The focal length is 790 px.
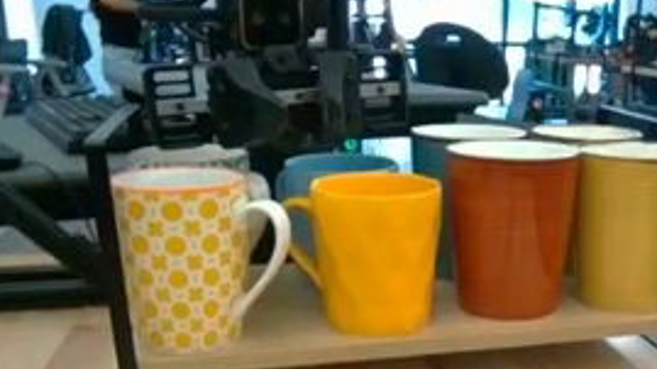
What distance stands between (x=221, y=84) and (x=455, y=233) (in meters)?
0.186

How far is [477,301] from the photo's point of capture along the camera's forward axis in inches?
22.24

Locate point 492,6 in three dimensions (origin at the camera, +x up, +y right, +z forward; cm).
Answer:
(112.2, 103.7, 510.0)

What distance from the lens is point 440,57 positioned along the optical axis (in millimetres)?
2592

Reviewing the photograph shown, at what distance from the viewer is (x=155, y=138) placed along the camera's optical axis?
53.8 centimetres

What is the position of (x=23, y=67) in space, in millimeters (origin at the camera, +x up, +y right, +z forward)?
(643, -1702, 5147)

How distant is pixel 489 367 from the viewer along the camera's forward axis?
1.916ft

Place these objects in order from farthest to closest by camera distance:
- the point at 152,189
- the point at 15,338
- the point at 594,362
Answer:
the point at 15,338 → the point at 594,362 → the point at 152,189

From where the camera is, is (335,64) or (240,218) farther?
(335,64)

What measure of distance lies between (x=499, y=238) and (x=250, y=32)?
0.223 metres

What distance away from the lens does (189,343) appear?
514mm

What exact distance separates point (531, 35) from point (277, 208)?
4854mm

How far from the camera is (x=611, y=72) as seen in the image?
5.018 m

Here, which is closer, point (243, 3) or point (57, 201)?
point (243, 3)

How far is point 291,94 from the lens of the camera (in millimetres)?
589

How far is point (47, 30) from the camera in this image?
547.6 centimetres

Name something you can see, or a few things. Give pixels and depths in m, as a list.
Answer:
- shelf [431,333]: 0.539 m

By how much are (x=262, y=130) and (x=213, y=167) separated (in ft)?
0.196
